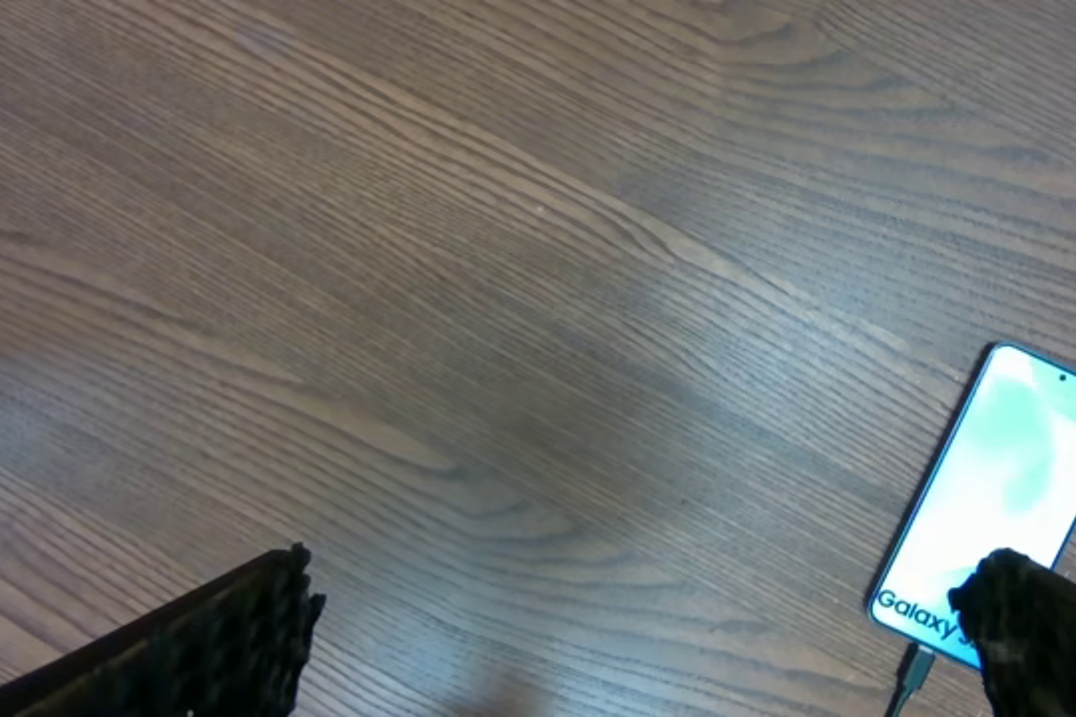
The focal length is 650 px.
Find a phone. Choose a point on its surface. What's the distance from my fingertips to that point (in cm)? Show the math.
Where the fingertips would meet: pixel (613, 590), depth ≈ 9.5 cm
Phone: pixel (1041, 421), depth ≈ 32.4 cm
Ahead = object depth − fingertip depth = 32.4 − 9.5 = 22.9 cm
Right of the fingertips ≈ 21.4 cm
Down from the fingertips ≈ -0.3 cm
Straight-line distance = √(ahead² + right² + down²) = √(22.9² + 21.4² + (-0.3)²) = 31.3 cm
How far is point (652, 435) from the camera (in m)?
0.34
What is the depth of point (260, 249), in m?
0.34
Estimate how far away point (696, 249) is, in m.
0.34
